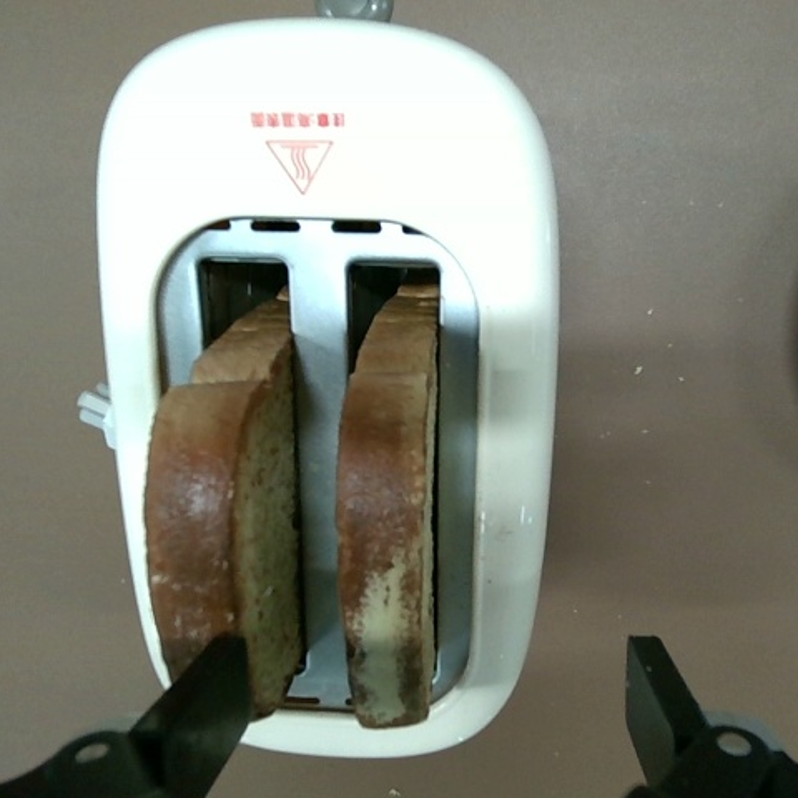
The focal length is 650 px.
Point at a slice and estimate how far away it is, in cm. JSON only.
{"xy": [391, 399], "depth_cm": 14.0}
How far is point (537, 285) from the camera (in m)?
0.173
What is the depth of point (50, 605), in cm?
38.3
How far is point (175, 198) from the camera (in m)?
0.165
